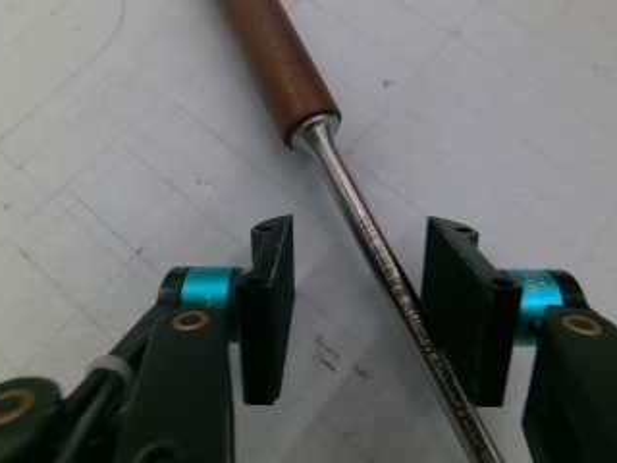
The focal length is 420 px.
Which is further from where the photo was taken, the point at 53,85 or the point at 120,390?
the point at 53,85

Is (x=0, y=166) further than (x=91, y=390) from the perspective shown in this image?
Yes

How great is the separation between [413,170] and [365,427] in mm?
71

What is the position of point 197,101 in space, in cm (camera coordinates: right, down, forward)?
(-3.4, -4.0, 12.9)

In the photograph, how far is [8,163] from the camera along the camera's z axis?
0.122 metres

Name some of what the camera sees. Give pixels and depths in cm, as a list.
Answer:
- steel shaft (394,290): 8.6 cm
- handle (284,58): 11.1 cm

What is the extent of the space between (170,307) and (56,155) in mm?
75

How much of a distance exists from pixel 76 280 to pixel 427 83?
0.117 metres

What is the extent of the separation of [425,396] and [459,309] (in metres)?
0.037

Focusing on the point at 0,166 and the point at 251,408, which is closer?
the point at 251,408

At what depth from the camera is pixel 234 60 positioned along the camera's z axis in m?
0.134

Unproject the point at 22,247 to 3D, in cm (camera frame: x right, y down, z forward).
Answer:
(-7.7, 0.4, 11.4)

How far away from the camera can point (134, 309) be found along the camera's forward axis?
0.109 metres

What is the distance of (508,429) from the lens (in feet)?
0.326

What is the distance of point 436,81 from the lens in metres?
0.132

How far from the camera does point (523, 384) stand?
0.099 m

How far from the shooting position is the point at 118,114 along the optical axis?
12.7 cm

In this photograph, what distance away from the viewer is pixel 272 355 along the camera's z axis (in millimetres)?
72
